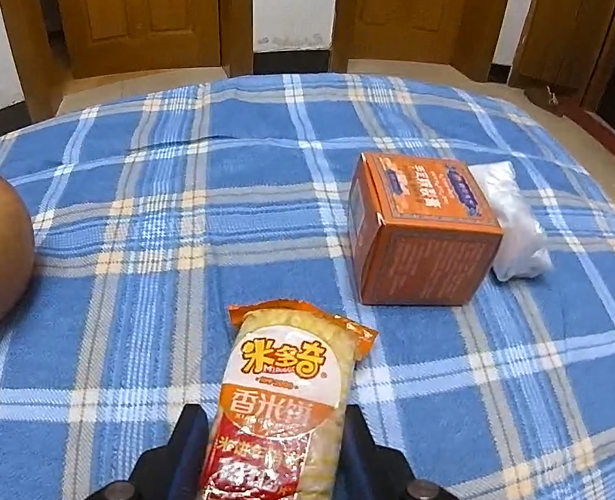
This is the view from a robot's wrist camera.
The surface at (413, 433) vs the orange snack packet at (281, 441): is the first one nearer the camera? (Y/N)
Answer:
N
The orange box at (419, 226) vs the crumpled white wrapper at (516, 226): is the first one nearer the camera? (Y/N)
Answer:
Y
The surface at (32, 33) vs the blue plaid tablecloth at (125, 271): is the first one nearer the camera? (Y/N)
Answer:
N
The surface at (522, 38) vs the surface at (278, 224): is the first one nearer the camera? (Y/N)
Answer:
N
The surface at (302, 49) vs the surface at (417, 185): is the first one nearer the camera? (Y/N)
Answer:
N
Kindly provide the distance between the crumpled white wrapper at (516, 226) and the orange box at (419, 226). Report lengths in metres. Roughly is fine. Digits only.
Answer:
0.07
What distance separates the orange snack packet at (281, 441) from the blue plaid tablecloth at (125, 271)? Report lengths in metres. Roughly is fine. Digits only.
Answer:
0.10
